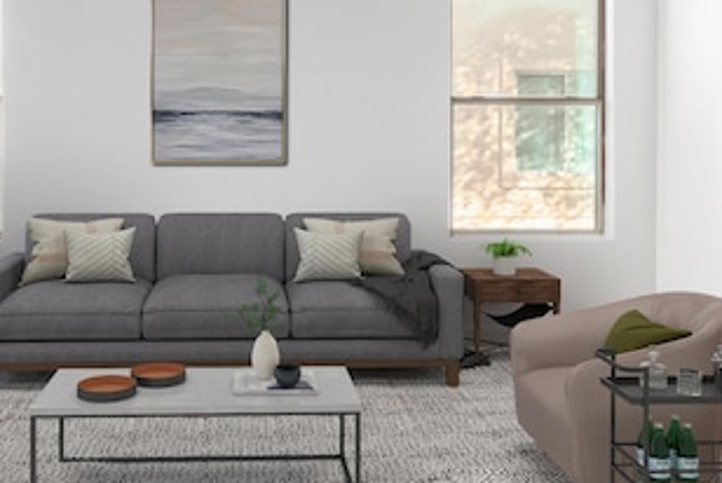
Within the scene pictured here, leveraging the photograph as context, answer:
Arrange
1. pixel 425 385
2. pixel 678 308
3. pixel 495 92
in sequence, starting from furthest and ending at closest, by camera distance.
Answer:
1. pixel 495 92
2. pixel 425 385
3. pixel 678 308

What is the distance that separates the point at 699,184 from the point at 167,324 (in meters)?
3.23

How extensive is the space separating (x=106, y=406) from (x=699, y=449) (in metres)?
2.22

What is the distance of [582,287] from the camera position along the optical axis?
20.0ft

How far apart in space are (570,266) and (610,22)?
1.63 m

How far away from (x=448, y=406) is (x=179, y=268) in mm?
1859

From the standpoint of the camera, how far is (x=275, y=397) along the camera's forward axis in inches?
129

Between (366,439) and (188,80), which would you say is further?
(188,80)

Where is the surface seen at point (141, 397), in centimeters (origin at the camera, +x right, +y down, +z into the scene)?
(-81, 57, 328)

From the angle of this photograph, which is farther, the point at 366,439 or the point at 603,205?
the point at 603,205

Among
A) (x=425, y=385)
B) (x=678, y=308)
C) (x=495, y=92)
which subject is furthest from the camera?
(x=495, y=92)

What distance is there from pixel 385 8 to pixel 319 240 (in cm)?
163

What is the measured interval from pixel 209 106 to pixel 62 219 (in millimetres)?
1173

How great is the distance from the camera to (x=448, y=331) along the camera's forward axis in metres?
4.93

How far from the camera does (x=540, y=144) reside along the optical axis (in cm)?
611

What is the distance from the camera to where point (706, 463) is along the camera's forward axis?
139 inches

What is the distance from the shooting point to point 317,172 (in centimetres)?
581

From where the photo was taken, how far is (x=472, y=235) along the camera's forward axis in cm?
602

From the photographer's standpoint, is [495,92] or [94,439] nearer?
[94,439]

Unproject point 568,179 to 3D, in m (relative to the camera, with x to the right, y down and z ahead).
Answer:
(1.38, -0.43, 6.15)

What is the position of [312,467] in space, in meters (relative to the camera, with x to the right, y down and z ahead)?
(-0.20, 0.90, 3.67)

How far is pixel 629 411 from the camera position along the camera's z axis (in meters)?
3.31

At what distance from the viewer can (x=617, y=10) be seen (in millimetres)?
5942
